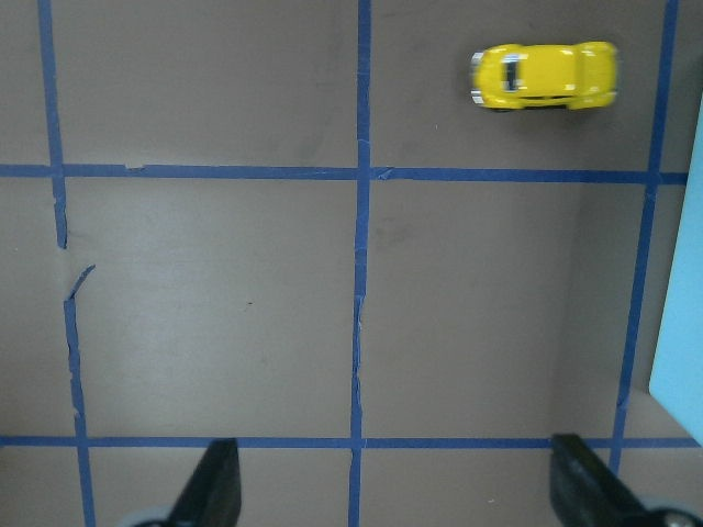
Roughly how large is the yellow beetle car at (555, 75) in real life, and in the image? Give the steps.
True size ≈ 10.2 cm
Edge pixels: (473, 77), (616, 75)
Apparent size = √((616 − 473)² + (77 − 75)²) = 143 px
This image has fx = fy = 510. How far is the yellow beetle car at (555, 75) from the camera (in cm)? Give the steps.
Depth = focal length × true size / apparent size = 510 × 10.2 / 143 = 36.4 cm
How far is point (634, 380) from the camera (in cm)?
45.3
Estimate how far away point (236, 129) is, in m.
0.403
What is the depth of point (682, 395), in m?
0.405
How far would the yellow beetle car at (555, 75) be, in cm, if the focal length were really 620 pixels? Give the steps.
Depth = focal length × true size / apparent size = 620 × 10.2 / 143 = 44.2 cm
